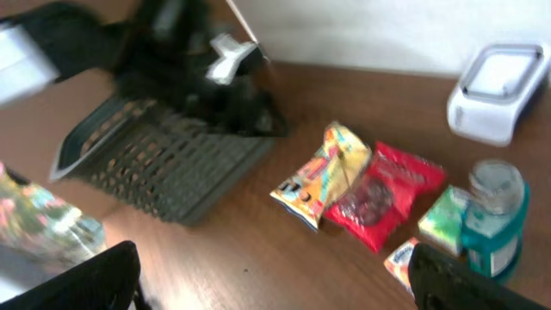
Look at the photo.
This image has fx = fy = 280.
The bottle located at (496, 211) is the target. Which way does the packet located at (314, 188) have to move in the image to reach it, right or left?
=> right
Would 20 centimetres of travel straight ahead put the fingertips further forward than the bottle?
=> yes
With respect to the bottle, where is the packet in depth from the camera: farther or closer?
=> farther
